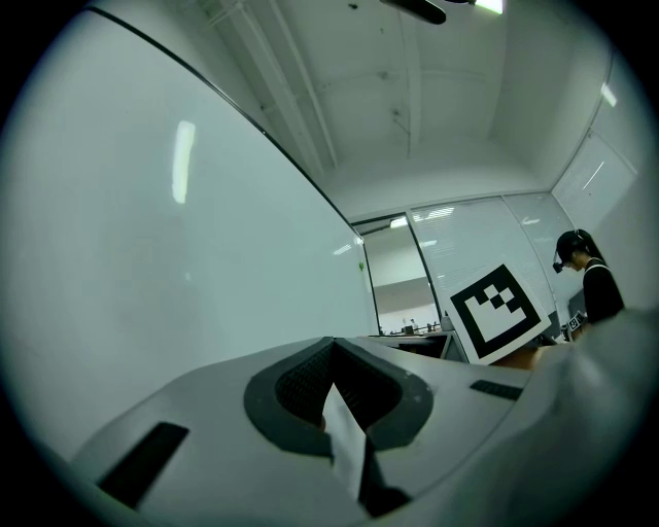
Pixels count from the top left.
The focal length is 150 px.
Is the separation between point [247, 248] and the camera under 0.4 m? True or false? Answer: true
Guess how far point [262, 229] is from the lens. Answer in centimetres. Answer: about 20.5 cm
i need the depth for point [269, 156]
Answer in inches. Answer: about 10.2 in
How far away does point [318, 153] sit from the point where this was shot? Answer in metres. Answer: about 1.807 m
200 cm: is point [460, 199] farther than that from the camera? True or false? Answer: false
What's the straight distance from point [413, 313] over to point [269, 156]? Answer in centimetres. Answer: about 329.7 cm
